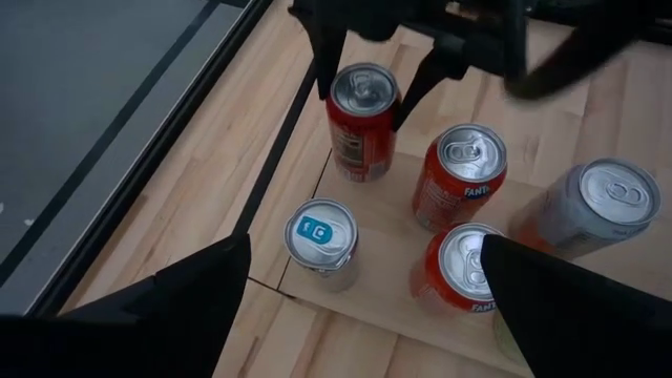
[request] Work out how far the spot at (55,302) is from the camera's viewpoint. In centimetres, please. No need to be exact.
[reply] 41
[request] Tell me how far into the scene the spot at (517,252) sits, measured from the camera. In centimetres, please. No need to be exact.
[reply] 9
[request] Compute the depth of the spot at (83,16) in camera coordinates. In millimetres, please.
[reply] 1927
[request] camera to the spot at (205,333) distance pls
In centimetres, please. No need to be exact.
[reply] 8
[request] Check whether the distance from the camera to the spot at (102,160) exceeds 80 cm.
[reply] yes
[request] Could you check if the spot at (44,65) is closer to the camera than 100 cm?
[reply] no
